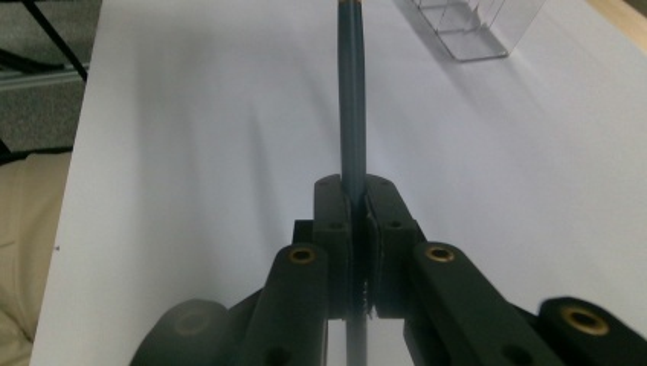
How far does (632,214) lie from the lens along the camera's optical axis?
0.720 ft

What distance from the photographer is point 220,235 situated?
0.195 meters

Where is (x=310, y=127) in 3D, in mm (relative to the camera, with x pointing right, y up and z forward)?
(-9, 40, 244)

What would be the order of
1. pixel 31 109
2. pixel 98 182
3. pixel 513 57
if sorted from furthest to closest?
pixel 31 109 > pixel 513 57 > pixel 98 182

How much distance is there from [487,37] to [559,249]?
181 millimetres

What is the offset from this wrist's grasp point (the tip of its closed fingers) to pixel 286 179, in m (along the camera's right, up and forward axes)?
(-0.033, 0.008, 0.106)

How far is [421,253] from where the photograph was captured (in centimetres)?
6.9

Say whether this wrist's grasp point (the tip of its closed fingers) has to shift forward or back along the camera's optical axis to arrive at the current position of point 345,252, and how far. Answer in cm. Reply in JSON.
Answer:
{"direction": "back", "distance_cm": 3.8}

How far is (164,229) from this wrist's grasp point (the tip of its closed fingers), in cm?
13.3

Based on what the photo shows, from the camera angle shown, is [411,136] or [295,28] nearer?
[411,136]

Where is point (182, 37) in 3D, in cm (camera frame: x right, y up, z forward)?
(-12.3, 12.7, 29.0)

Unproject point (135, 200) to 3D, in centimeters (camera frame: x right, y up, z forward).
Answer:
(-11.6, -1.1, 20.4)

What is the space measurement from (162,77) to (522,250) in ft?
0.939

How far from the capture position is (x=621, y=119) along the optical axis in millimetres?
266

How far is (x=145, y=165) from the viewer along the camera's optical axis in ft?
0.715

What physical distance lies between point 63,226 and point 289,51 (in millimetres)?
210

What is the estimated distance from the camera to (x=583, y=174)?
0.235 metres

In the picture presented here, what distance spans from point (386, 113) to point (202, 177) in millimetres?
143

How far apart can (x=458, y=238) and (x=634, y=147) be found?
0.173 m

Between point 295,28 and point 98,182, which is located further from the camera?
point 295,28

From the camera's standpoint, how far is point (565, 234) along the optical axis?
0.684 ft

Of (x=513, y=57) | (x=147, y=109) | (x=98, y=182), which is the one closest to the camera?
(x=98, y=182)

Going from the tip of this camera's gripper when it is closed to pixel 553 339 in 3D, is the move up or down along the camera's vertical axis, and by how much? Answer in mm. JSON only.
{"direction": "down", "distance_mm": 19}

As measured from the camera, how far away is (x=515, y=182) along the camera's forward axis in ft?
0.746

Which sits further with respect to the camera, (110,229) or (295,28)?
(295,28)

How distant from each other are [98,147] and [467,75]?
0.292m

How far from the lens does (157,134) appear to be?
232 millimetres
